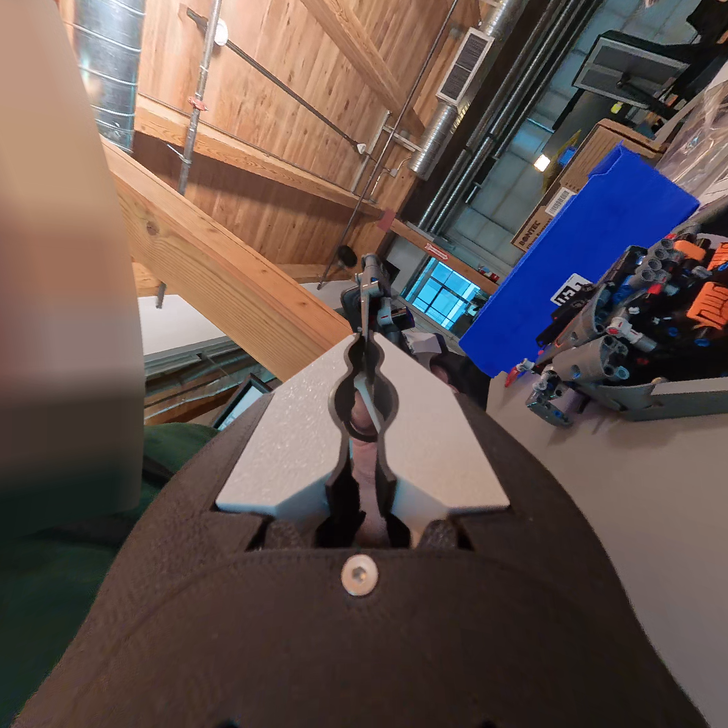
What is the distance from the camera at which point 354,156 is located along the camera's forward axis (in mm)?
4246

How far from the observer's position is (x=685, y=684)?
0.090m

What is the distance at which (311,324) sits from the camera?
0.712m

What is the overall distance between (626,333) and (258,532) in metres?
0.204

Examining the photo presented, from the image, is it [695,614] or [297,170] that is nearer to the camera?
[695,614]

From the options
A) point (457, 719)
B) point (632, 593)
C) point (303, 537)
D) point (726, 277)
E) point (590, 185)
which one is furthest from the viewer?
point (590, 185)

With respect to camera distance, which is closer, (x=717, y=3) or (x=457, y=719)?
(x=457, y=719)

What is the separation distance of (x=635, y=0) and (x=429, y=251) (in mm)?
5079

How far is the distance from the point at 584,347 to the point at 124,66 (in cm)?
202.5

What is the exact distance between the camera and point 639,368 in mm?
179

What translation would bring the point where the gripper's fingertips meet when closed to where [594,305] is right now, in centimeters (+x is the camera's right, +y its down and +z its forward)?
(13.4, -1.9, 2.6)

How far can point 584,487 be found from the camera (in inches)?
7.18

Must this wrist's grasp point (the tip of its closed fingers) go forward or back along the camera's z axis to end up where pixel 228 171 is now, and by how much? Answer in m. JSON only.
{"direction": "forward", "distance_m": 2.717}

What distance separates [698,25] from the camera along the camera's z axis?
9.419 ft

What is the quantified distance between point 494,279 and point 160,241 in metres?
4.957

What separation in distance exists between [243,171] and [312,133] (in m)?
1.000

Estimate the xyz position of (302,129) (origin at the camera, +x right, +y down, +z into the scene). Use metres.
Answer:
(-0.663, -2.511, 3.265)

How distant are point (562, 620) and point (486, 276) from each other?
539.3 centimetres

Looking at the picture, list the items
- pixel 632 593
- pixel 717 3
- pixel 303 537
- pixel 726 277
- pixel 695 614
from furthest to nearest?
pixel 717 3
pixel 726 277
pixel 632 593
pixel 695 614
pixel 303 537

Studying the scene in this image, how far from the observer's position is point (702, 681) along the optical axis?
0.088m

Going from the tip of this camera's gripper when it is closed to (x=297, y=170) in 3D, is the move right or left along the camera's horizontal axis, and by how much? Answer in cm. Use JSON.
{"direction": "left", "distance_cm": 71.1}

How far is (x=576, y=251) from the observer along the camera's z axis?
1.197ft

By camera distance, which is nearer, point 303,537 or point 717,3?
point 303,537

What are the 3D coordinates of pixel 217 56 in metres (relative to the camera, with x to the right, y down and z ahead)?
(-1.073, -2.248, 2.231)

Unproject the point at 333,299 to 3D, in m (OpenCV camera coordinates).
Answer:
(-0.457, -0.975, 4.635)

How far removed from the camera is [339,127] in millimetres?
3702

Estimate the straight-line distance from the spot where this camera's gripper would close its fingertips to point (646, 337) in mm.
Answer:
155
